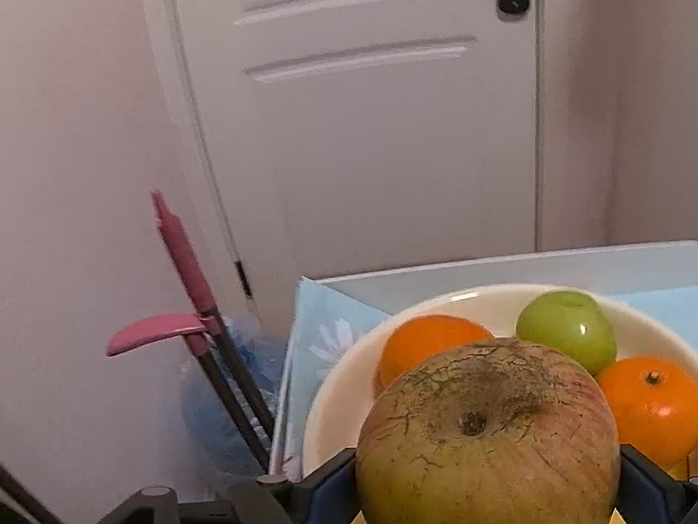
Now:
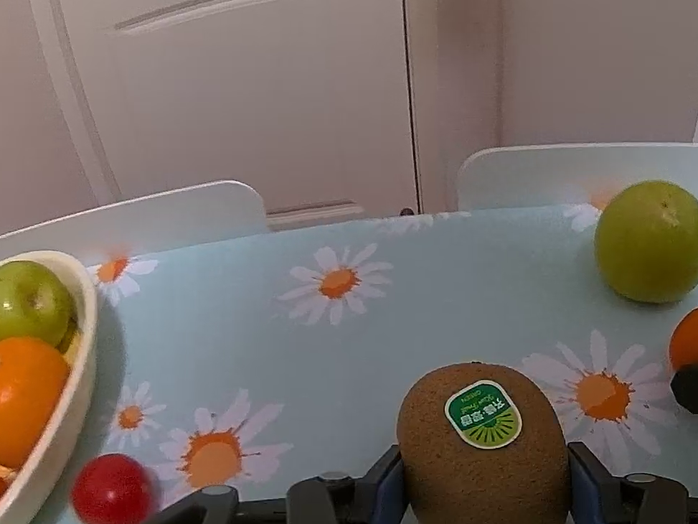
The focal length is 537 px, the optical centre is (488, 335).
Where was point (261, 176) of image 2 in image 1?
[387, 233]
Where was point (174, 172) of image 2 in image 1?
[296, 225]
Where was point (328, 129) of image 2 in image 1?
[458, 189]
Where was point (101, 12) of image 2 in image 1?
[230, 54]
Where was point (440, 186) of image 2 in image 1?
[556, 246]
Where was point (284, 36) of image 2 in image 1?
[424, 97]
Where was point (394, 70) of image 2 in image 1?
[525, 136]
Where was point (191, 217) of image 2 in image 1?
[655, 266]
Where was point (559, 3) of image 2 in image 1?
out of view
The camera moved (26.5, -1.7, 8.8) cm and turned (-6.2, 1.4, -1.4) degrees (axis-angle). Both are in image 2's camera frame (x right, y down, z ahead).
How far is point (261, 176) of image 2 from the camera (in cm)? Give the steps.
Same point in image 1: (387, 233)
Lens distortion: too large to triangulate
Estimated depth ≈ 113.7 cm
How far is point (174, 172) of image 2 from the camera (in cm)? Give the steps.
Same point in image 1: (296, 225)
Lens distortion: too large to triangulate
Estimated depth ≈ 107.0 cm
